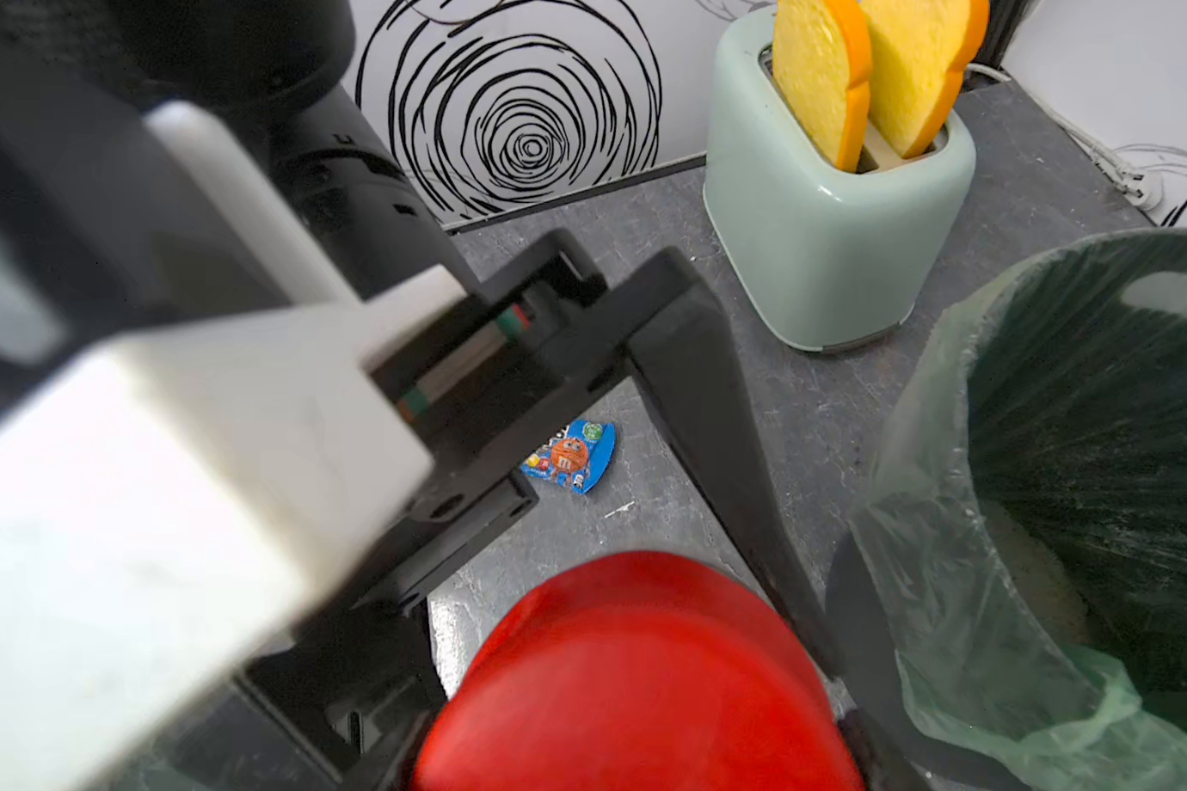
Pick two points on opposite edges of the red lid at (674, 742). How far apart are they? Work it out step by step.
Real size ≈ 5.6 cm
Endpoints: (426, 742), (842, 742)
Size in the image = 842 - 426 = 416 px
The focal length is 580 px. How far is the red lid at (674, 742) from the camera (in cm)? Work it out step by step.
Distance = focal length · real size / size in the image = 580 · 5.6 / 416 = 7.8 cm
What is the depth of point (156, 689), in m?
0.04
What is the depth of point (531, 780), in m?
0.07
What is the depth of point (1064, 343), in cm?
27.3
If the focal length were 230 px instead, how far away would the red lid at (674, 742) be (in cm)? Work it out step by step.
Distance = focal length · real size / size in the image = 230 · 5.6 / 416 = 3.1 cm
